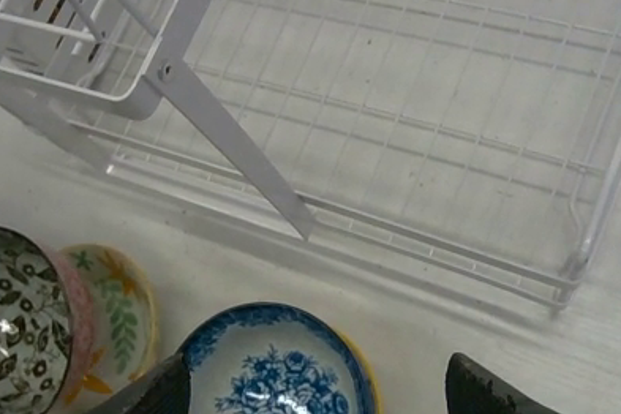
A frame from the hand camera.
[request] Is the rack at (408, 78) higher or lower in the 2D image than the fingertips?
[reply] higher
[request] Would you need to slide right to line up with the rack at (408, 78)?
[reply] yep
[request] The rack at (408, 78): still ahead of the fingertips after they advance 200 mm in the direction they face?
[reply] yep
